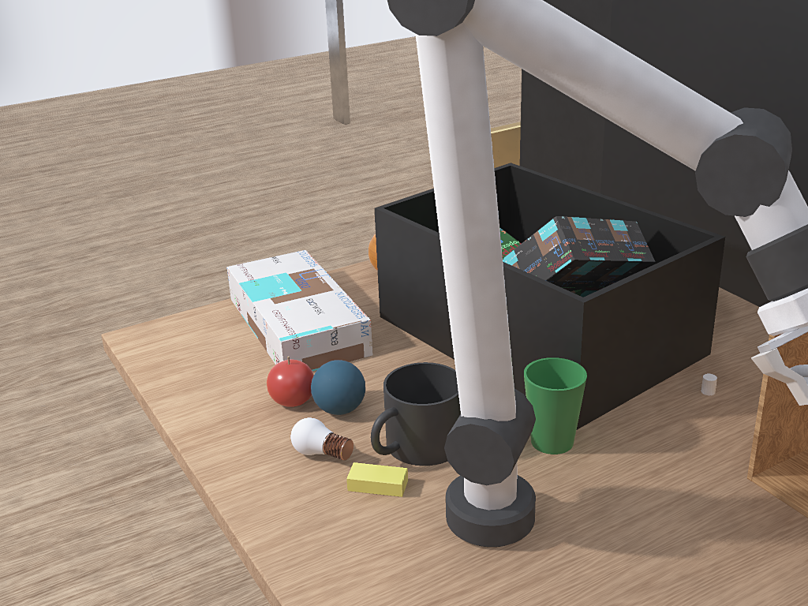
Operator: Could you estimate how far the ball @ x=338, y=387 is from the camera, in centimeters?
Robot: 117.9 centimeters
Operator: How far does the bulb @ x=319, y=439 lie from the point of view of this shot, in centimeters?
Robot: 112.1 centimeters
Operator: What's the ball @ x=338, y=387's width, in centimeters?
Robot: 6.4 centimeters
